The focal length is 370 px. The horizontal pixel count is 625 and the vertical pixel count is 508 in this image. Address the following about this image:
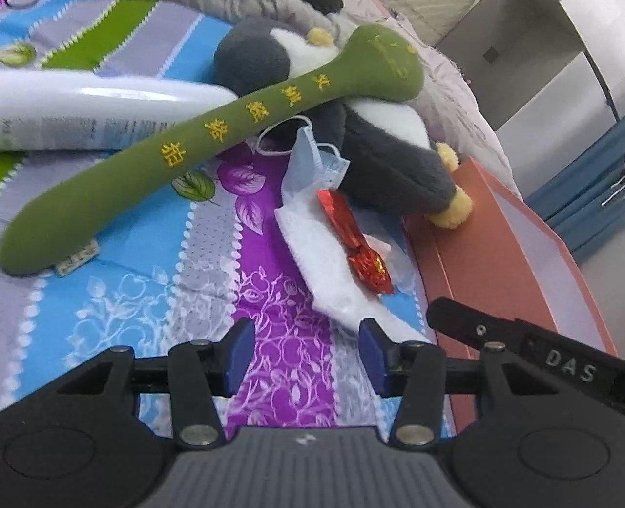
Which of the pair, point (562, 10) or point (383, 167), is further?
point (562, 10)

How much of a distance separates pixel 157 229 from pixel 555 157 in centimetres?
249.0

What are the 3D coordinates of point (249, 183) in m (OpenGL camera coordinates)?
(-0.054, 0.060, -0.306)

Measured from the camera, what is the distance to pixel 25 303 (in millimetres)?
149

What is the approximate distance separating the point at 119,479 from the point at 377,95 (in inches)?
14.56

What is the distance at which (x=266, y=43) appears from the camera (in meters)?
0.307

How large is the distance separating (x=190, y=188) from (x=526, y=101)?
201.5 centimetres

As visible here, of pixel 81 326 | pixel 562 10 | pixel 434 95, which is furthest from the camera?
pixel 562 10

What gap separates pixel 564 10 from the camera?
1.124 metres

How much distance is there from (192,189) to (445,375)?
234 mm

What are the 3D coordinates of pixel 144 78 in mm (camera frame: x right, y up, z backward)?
(-125, 130, -229)

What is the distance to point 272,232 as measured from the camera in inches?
11.62

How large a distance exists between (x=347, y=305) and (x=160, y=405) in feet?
0.468

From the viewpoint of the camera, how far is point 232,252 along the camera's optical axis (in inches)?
10.11

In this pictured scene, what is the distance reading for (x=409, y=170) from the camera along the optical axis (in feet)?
1.077

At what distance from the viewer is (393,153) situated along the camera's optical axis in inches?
12.89

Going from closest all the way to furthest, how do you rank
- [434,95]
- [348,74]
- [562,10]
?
[348,74] → [434,95] → [562,10]

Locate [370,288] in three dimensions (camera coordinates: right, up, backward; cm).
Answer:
(4.6, -2.7, -28.7)

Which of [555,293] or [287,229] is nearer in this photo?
[287,229]

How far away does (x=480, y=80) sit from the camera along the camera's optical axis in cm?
191.3

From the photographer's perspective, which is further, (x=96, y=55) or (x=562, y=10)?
(x=562, y=10)

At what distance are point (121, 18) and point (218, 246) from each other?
12.69 inches

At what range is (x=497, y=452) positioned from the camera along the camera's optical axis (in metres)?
0.051
